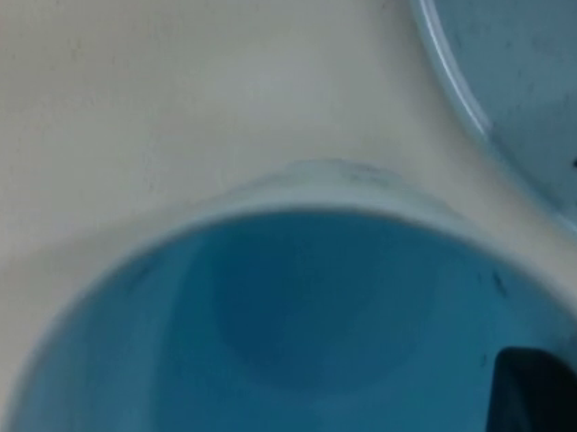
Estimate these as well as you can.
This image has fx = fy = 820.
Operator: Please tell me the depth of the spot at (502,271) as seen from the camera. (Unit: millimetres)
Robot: Its depth is about 203 mm.
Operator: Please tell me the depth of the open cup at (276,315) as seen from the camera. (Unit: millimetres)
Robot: Its depth is about 200 mm.
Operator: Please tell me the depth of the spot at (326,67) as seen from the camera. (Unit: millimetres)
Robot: Its depth is about 207 mm.
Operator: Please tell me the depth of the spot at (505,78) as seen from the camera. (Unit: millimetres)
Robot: Its depth is about 198 mm.
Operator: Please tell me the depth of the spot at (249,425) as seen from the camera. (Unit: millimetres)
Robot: Its depth is about 185 mm.
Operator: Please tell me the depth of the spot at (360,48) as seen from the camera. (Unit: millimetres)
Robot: Its depth is about 208 mm.
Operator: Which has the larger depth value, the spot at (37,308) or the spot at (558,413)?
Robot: The spot at (37,308) is further.
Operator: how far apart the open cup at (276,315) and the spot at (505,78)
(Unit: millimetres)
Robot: The distance is about 78 mm.
